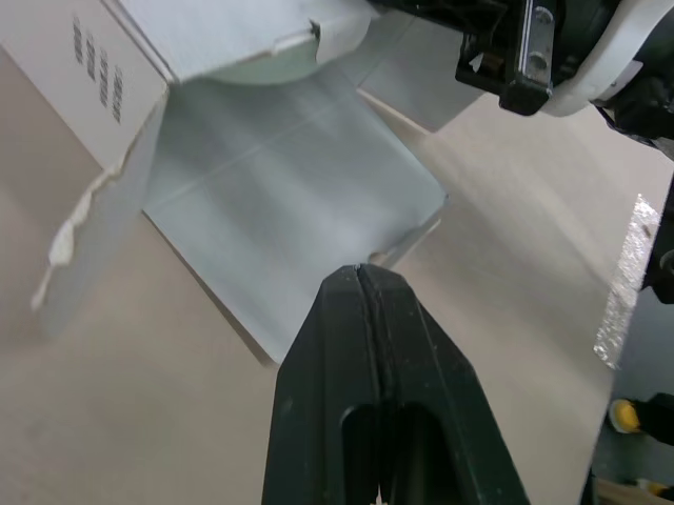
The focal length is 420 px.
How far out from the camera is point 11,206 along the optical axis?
6.07 inches

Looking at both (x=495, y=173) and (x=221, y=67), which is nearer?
(x=221, y=67)

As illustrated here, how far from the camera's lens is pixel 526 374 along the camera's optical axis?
0.26 metres

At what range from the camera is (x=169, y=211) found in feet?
0.59

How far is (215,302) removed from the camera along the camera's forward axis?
180 mm

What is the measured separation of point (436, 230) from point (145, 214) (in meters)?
0.17

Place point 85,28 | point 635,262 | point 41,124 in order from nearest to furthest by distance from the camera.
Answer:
point 85,28, point 41,124, point 635,262

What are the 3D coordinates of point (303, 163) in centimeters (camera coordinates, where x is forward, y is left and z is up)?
(22.6, 2.0, 5.0)

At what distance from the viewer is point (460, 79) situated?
0.18 metres

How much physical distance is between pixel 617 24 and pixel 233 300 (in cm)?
17.3

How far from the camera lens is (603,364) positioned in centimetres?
30.0

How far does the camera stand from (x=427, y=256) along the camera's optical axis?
0.25m

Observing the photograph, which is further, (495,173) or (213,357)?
(495,173)

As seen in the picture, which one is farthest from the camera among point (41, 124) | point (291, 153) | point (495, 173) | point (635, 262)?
point (635, 262)

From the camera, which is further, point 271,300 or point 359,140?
point 359,140

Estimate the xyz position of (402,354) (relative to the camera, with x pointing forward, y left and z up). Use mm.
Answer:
(63, -10, -15)

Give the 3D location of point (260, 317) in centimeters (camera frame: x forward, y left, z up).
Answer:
(18.7, 3.6, -2.8)

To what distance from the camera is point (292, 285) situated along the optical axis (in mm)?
200

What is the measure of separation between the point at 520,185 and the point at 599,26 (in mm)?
196

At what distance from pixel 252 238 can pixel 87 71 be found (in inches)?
3.65

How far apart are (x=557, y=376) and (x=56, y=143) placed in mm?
306

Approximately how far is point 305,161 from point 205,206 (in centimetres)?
6.3

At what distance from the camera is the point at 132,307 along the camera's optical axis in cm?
16.4
